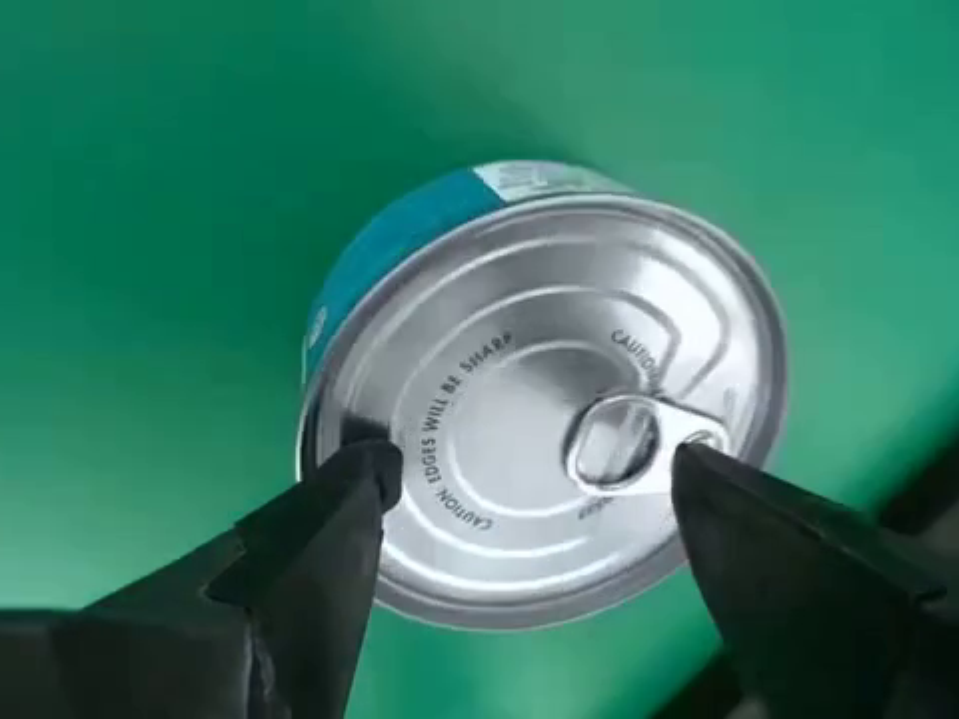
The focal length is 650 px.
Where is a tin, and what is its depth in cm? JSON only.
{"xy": [532, 292], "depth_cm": 10.6}
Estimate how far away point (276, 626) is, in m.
0.066
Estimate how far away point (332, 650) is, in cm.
8.3
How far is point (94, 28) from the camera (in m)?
0.096
